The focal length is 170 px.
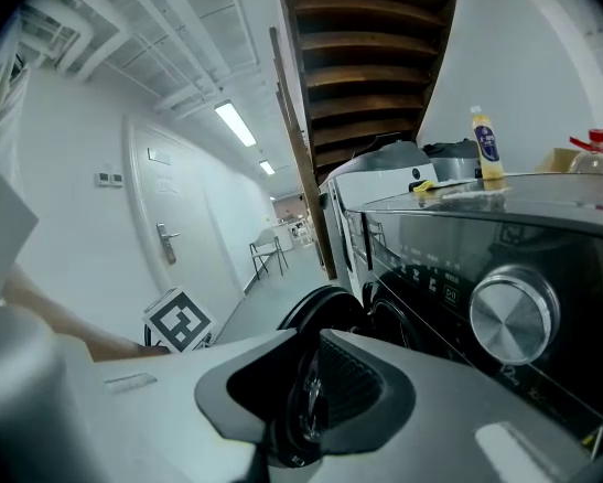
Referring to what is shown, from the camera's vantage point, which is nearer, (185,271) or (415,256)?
(415,256)

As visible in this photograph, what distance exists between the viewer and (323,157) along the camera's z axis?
1598 mm

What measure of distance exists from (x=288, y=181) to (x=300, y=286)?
2914 mm

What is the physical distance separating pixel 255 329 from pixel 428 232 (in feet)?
5.33

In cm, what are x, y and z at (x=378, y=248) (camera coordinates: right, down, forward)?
(13.6, 1.2, 27.6)

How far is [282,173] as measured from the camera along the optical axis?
158.81 inches

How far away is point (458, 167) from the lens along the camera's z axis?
0.75 metres

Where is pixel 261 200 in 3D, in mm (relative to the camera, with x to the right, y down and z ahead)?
(-992, -1033, 4092)

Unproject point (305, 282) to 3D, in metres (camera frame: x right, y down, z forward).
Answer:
(0.053, 0.530, 2.098)

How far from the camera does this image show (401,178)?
617 mm

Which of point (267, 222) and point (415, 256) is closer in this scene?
point (415, 256)

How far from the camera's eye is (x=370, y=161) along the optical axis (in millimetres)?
642

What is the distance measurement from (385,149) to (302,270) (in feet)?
7.00

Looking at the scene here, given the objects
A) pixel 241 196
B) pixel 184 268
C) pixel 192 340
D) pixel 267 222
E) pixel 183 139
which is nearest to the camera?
pixel 192 340

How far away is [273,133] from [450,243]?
3385 millimetres

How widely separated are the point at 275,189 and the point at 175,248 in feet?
10.44

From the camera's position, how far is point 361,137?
138.8cm

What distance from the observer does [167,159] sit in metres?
1.32

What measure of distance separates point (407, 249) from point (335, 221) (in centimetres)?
80.7

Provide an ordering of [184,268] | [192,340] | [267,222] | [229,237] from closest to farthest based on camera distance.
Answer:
[192,340] < [184,268] < [229,237] < [267,222]

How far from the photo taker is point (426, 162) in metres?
0.64

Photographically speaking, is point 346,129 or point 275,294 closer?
point 346,129

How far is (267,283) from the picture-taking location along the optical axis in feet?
8.13
